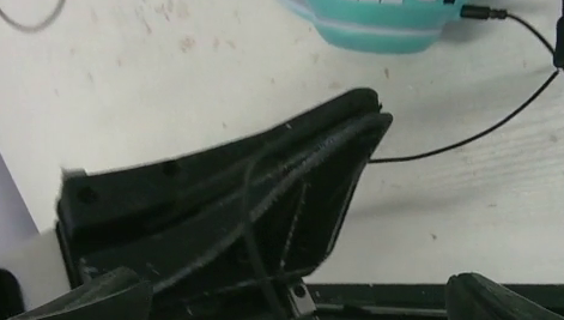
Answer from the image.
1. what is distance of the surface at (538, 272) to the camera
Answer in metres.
About 0.316 m
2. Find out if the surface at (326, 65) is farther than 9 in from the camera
Yes
